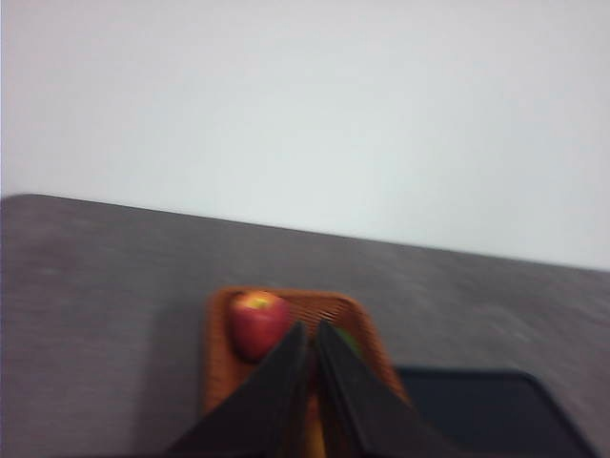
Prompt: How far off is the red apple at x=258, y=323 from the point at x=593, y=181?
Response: Close to 820 mm.

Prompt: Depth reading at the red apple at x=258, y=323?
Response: It's roughly 460 mm from the lens.

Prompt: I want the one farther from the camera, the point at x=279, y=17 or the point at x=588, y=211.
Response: The point at x=588, y=211, by depth.

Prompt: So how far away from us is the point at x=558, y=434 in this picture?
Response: 526 mm, roughly.

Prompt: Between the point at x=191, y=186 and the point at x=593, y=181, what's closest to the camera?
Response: The point at x=191, y=186 is in front.

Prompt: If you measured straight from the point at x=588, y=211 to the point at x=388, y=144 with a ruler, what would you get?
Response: Just about 514 mm.

